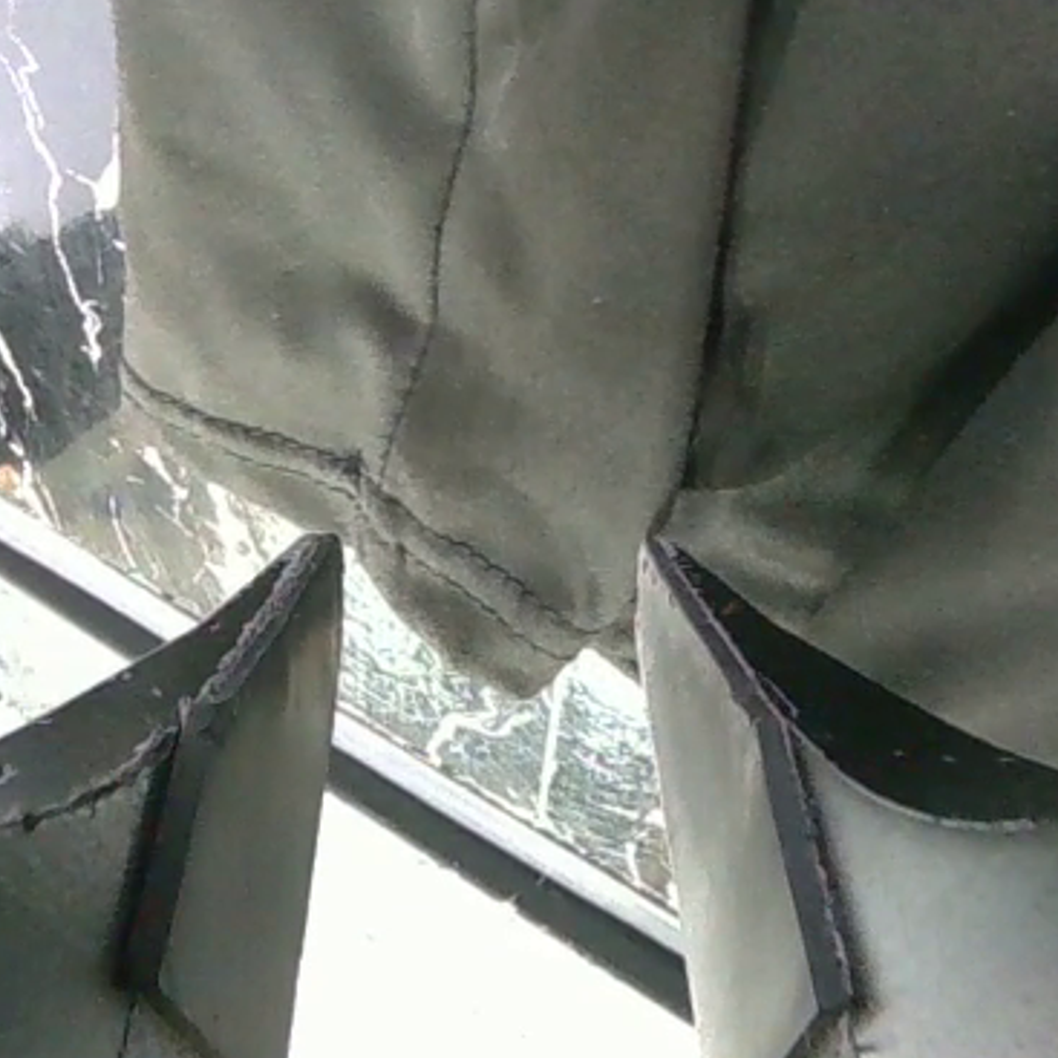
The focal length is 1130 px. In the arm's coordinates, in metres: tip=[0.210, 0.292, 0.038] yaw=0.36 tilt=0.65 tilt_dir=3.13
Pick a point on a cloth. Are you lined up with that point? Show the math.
Cloth: pixel (820, 145)
Going straight down, the gripper lands at: (541, 503)
Offset right in the image ≈ 0.026 m
Offset up in the image ≈ 0.055 m
Image right, in the arm's axes = (cos(yaw), sin(yaw)) = (cos(0.36), sin(0.36)) = (0.936, 0.352)
Image up, in the arm's axes = (-sin(yaw), cos(yaw)) = (-0.352, 0.936)
Move = offset right · image right + offset up · image up = 0.026 · (0.936, 0.352) + 0.055 · (-0.352, 0.936) = (0.005, 0.061) m
Target = tip + move = (0.210, 0.292) + (0.005, 0.061) = (0.215, 0.353) m
Distance to move = √(0.005² + 0.061²) = 0.061 m
Lined up (within 0.02 m)? 0.061 ≥ 0.02, so no
